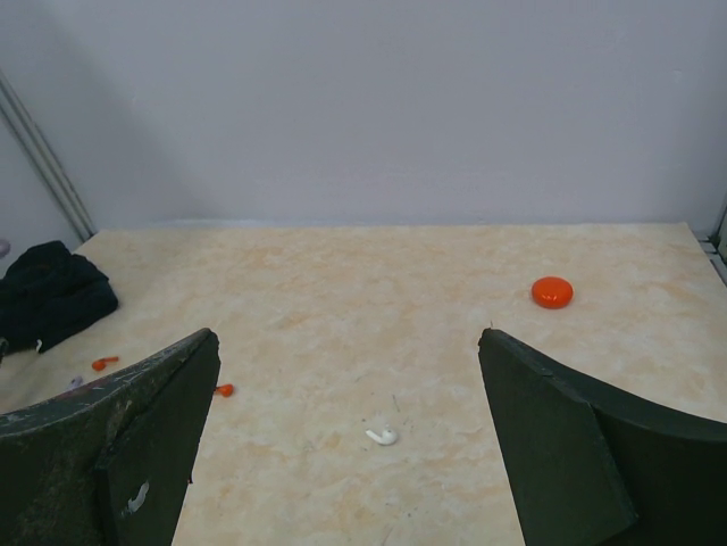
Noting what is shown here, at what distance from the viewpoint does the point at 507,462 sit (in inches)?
4.89

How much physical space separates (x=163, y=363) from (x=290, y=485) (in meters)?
0.358

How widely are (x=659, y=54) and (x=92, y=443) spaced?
0.697 m

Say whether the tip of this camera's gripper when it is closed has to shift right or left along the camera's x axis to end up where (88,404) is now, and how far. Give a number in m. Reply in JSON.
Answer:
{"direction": "left", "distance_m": 0.048}

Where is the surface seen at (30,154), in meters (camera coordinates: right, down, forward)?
(-0.660, -0.243, 0.872)

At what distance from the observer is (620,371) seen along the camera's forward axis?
46.4 cm

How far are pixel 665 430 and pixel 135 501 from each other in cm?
10.0

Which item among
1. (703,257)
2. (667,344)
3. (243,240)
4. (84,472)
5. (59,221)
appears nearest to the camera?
(84,472)

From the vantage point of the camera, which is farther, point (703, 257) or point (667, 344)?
point (703, 257)

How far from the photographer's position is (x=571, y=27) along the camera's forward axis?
0.553 meters

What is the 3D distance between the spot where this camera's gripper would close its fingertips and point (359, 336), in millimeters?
424

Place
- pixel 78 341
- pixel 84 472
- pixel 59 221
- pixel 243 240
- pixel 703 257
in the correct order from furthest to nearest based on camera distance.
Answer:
pixel 59 221 → pixel 243 240 → pixel 78 341 → pixel 703 257 → pixel 84 472

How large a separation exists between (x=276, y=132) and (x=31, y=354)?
504 millimetres

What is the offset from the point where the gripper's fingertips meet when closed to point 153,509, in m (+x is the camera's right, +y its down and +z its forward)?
(-0.045, 0.033, -0.048)

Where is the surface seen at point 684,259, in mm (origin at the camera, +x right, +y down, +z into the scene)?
(428, -22, 587)

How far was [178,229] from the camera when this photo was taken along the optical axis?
2.978ft

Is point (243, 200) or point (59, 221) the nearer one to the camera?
point (243, 200)

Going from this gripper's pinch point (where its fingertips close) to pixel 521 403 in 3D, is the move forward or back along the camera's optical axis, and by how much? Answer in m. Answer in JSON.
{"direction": "back", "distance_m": 0.036}

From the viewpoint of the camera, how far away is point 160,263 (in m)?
0.806

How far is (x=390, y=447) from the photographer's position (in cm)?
43.6

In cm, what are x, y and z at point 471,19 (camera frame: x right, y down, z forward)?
(14.2, -33.4, 57.5)

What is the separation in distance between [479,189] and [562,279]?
20.3cm

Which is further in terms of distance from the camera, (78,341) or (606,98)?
(78,341)

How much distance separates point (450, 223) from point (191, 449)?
67.9 cm

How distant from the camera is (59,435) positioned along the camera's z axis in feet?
0.228

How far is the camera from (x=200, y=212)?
0.894 meters

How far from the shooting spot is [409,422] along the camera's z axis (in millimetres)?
455
